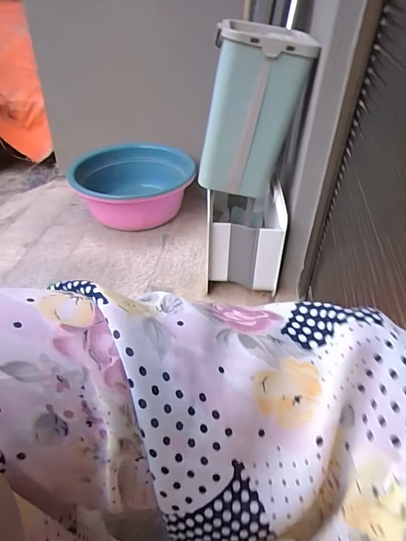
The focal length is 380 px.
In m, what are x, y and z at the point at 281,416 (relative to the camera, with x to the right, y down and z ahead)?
(0.035, 0.066, 0.176)

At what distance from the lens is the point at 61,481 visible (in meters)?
0.16

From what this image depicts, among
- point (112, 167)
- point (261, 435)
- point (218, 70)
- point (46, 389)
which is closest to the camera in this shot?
point (46, 389)

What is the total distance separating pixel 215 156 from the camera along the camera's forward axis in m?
1.06

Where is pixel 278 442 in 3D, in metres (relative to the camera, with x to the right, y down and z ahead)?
(0.034, 0.077, 0.174)

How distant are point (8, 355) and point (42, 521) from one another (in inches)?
2.63

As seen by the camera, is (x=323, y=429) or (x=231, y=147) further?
(x=231, y=147)

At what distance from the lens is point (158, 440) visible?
0.512ft

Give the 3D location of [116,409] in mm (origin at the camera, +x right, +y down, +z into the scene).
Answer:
(-34, 54, 151)

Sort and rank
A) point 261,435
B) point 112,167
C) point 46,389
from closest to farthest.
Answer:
1. point 46,389
2. point 261,435
3. point 112,167

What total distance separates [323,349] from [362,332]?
22 millimetres

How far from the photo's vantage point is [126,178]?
1.58 m

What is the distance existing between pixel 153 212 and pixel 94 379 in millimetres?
1217

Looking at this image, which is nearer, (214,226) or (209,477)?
(209,477)

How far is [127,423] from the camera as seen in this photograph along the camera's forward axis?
0.15 m

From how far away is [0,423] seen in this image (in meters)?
0.14

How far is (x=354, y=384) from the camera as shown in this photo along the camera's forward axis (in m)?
0.17

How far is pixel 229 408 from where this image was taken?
0.552 ft

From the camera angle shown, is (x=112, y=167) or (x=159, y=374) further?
(x=112, y=167)

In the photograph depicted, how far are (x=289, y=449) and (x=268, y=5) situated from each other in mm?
1404

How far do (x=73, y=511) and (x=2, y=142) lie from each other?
2028mm

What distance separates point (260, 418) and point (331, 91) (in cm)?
82.7

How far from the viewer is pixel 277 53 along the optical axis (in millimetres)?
860
